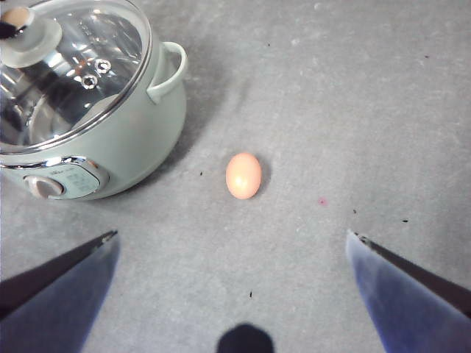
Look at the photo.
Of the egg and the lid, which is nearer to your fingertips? The egg is nearest.
